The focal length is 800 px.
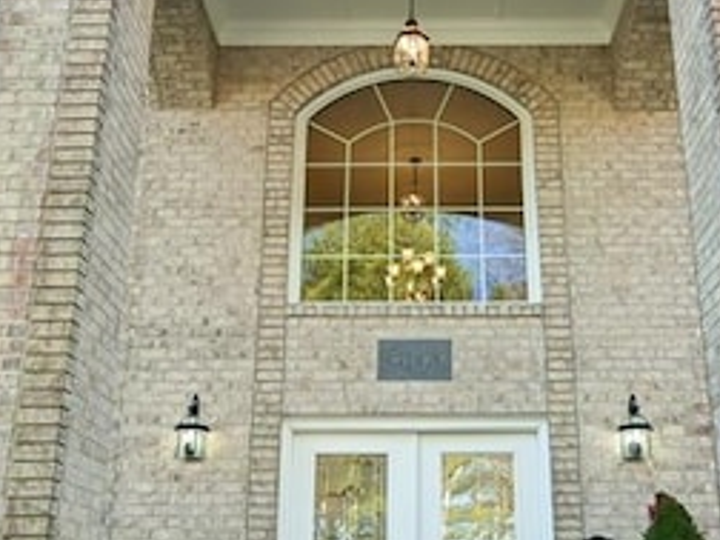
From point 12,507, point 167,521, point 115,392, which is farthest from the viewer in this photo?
point 167,521

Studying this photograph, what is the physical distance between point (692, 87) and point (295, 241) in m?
3.67

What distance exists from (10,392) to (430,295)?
3889 mm

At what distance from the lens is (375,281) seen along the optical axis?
22.9 ft

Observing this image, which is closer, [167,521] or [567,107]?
[167,521]

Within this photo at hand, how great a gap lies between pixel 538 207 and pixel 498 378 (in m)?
1.59

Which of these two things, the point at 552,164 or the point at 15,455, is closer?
the point at 15,455

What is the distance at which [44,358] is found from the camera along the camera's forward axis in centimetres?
374

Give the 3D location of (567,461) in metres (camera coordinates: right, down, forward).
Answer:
(1.63, 1.51, 6.10)

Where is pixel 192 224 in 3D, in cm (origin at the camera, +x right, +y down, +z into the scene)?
(-142, -36, 706)

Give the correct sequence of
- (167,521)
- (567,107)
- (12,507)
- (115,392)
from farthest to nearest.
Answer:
1. (567,107)
2. (167,521)
3. (115,392)
4. (12,507)

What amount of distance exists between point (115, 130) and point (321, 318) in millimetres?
2786

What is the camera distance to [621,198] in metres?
6.88

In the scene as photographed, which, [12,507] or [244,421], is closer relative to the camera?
[12,507]

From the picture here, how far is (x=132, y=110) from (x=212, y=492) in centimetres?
306

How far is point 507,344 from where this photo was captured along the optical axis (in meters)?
6.52

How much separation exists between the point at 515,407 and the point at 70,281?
3.71 m

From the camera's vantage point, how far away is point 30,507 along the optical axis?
3.50 metres

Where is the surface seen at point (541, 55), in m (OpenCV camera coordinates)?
(1.65, -1.90, 7.36)

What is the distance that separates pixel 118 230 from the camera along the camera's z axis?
433cm

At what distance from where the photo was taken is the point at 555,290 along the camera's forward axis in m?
6.65

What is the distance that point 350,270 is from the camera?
7.04m

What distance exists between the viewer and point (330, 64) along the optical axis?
749 cm
